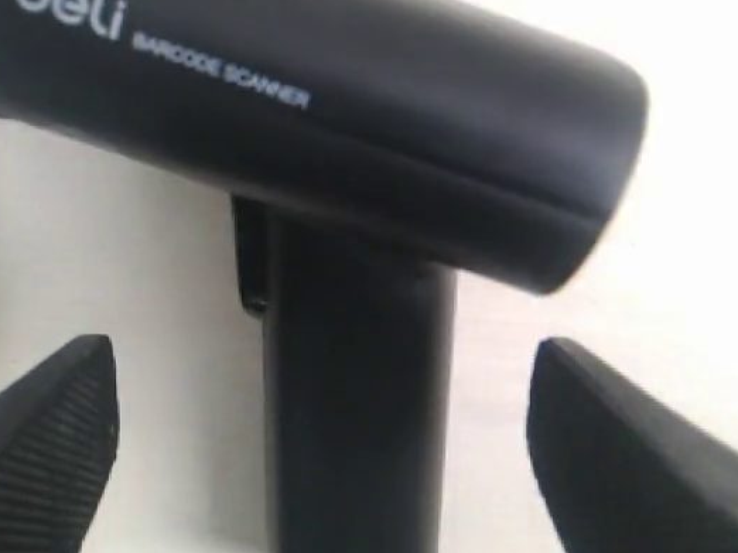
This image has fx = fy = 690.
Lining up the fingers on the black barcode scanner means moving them 1 cm to the right and 5 cm up.
